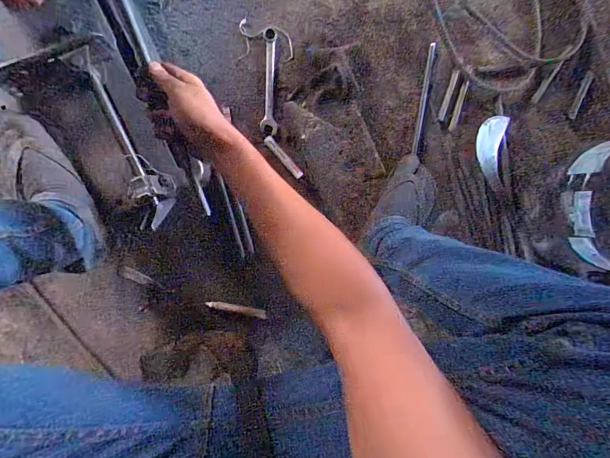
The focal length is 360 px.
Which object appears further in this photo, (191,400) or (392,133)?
(392,133)

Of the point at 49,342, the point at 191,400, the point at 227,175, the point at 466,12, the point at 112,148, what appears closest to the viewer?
the point at 191,400

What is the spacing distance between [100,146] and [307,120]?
35.9cm

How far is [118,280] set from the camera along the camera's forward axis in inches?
26.54

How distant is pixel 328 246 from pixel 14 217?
0.383m

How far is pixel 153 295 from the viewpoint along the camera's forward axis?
2.243 ft

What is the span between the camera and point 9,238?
392 mm

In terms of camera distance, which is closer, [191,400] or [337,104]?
[191,400]

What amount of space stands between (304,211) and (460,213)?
48.3 centimetres

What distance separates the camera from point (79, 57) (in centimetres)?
53.8

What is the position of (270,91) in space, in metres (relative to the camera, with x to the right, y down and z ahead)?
(-0.067, -0.267, 0.693)

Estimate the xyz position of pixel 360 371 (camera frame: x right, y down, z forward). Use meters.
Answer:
(0.049, 0.125, 0.313)

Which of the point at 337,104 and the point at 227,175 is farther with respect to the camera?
the point at 337,104

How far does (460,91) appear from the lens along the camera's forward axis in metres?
0.764

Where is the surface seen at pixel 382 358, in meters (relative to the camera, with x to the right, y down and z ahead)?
(0.066, 0.110, 0.303)

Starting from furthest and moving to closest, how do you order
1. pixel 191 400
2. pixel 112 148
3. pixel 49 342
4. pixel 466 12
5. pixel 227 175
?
pixel 466 12 → pixel 49 342 → pixel 112 148 → pixel 227 175 → pixel 191 400

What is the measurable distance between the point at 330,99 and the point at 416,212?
0.257 m

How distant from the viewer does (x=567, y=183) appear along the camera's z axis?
646mm

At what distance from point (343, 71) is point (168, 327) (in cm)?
58.0

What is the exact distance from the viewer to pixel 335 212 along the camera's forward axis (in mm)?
680

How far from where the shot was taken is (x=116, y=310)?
67.5 centimetres

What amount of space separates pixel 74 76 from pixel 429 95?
66.5 cm

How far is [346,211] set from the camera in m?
0.670
